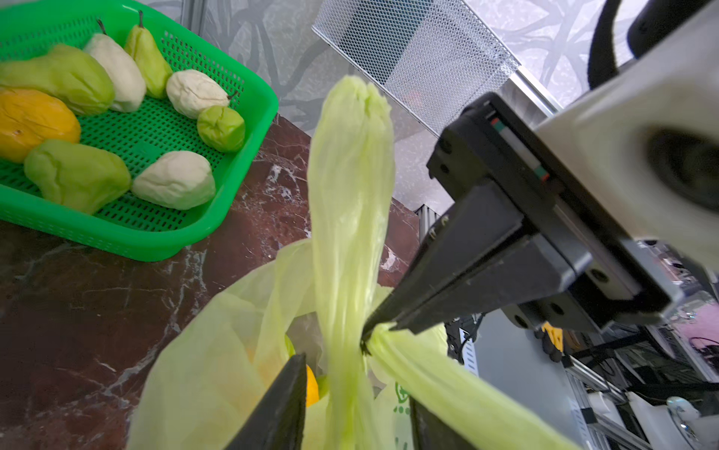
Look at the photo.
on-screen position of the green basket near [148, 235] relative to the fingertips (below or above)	above
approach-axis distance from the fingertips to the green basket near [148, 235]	13.0 centimeters
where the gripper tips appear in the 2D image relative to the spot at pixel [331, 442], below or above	above
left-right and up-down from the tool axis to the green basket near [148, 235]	left by 18.4 centimeters, then down by 2.0 centimeters
